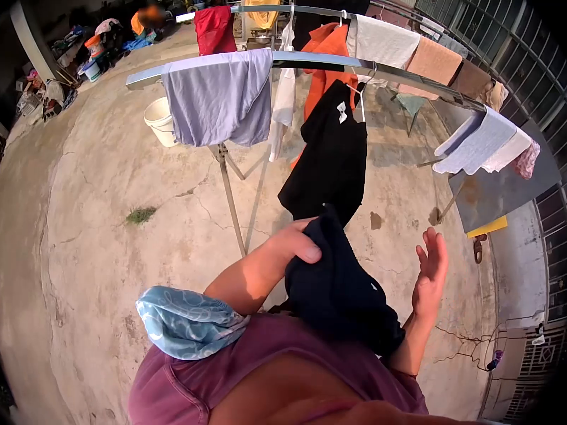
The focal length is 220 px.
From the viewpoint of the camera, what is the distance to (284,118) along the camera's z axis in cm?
76.9

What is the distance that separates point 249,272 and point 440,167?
0.886 metres

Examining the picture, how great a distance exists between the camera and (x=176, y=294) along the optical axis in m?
0.200

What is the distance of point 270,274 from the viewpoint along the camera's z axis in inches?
12.01

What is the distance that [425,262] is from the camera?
0.348 m

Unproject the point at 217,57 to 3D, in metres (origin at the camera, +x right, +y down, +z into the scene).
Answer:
(-0.110, -0.271, 0.292)

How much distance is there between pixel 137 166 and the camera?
1.548 metres

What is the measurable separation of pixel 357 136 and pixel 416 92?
86.7cm

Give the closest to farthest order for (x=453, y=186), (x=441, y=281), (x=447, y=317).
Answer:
(x=441, y=281) < (x=447, y=317) < (x=453, y=186)

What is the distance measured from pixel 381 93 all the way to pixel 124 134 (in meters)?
2.829

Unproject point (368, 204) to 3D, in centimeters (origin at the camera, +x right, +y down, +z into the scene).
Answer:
(66.2, -5.9, 159.8)

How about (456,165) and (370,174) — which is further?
(370,174)

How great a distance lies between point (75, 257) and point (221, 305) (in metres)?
2.024

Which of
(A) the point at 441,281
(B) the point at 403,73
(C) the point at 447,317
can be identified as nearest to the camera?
(A) the point at 441,281

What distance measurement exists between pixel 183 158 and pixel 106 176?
2.675ft

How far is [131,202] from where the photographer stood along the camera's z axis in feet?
4.614

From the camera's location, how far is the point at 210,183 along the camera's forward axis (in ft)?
5.098

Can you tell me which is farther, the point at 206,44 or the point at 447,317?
the point at 447,317

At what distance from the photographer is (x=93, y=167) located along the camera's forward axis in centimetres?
147.5

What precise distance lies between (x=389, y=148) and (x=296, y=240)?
1.973 metres

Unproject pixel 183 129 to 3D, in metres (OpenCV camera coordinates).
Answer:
(-0.240, -0.202, 0.461)

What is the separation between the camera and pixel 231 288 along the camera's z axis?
0.321 m
